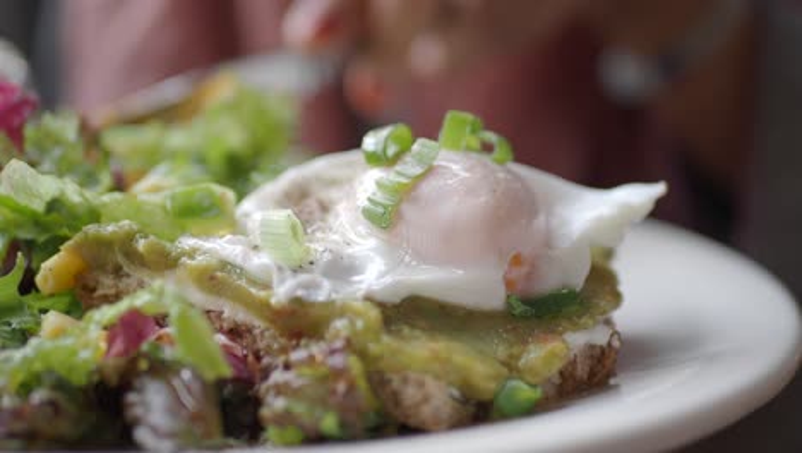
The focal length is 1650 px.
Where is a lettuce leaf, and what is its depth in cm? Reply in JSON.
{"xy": [208, 144], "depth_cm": 47.2}
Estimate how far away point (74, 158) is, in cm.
38.8
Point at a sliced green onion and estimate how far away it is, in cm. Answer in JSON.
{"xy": [400, 182], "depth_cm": 32.3}
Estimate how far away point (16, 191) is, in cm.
33.1
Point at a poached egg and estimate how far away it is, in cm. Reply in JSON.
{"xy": [434, 232], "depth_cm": 31.8}
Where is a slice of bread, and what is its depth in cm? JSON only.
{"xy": [456, 410], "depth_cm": 29.7}
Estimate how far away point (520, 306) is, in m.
0.32
